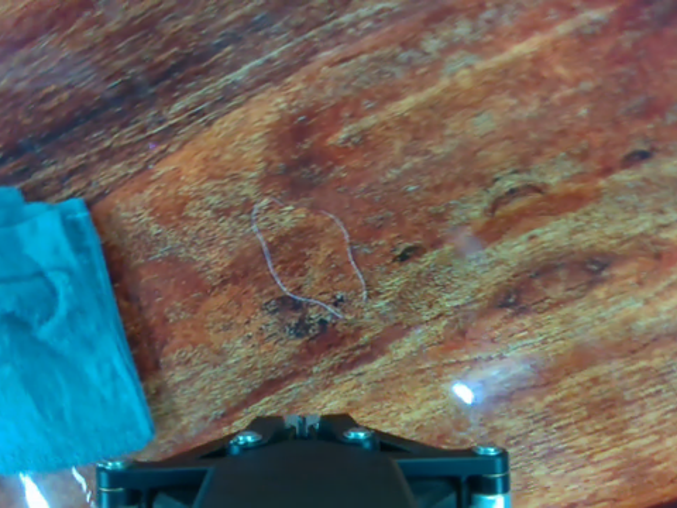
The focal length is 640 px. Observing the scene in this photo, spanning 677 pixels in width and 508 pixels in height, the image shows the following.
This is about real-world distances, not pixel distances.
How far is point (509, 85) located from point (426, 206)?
0.091m

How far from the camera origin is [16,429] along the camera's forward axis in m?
0.422

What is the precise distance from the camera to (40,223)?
0.434 m

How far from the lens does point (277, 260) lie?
439mm

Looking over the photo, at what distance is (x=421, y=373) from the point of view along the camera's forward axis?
431 millimetres

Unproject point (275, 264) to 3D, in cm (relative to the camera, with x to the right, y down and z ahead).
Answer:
(-4.4, 0.7, 44.0)

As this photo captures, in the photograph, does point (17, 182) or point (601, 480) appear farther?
point (17, 182)

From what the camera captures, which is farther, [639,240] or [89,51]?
[89,51]

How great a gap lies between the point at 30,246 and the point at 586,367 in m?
0.378

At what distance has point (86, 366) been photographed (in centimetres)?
43.5

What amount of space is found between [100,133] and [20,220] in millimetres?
84

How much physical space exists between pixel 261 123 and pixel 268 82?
0.028 meters

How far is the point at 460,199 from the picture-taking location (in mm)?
420

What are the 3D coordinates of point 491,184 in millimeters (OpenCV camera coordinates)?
(98, -45, 417)

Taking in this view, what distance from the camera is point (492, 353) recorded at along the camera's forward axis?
0.424m

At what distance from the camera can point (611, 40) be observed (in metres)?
0.402

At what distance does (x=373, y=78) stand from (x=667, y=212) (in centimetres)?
20.2

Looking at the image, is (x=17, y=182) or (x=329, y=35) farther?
(x=17, y=182)

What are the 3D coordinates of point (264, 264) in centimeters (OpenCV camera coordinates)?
(-5.2, 0.7, 44.1)

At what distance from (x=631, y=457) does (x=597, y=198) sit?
0.548ft

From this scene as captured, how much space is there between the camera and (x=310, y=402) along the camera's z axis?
0.442 m
